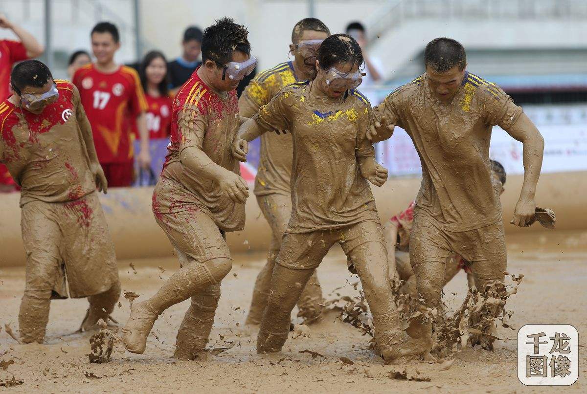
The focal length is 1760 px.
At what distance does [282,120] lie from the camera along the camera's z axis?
1116 cm

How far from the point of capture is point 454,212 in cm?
1132

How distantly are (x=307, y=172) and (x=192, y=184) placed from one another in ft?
2.49

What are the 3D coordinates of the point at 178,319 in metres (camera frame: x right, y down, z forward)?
(-0.97, 1.04, 14.89)

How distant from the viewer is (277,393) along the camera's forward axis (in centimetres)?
993

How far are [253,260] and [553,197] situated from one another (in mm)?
4210

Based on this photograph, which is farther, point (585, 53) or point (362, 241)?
point (585, 53)

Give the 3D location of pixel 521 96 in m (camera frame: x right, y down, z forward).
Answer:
(5.83, -2.58, 45.06)

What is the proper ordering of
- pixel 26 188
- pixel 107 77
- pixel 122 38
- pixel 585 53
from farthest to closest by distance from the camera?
pixel 585 53 → pixel 122 38 → pixel 107 77 → pixel 26 188

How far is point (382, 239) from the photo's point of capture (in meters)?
11.0

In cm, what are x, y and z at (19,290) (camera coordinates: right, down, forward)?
(-266, 91, 1712)

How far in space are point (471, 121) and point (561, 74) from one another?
38027mm

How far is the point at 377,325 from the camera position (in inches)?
420

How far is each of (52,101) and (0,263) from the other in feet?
21.5

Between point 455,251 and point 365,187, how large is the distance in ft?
2.59

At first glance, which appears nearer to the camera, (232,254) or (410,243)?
(410,243)

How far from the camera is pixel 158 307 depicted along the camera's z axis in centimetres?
1098

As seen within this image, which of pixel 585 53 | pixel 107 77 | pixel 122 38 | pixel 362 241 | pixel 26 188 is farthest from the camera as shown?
pixel 585 53

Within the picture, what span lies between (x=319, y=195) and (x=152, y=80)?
10.0 m

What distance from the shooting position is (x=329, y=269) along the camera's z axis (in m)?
19.0

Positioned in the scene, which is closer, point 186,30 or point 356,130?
point 356,130

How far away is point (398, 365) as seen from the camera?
10703 mm

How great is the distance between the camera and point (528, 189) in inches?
421
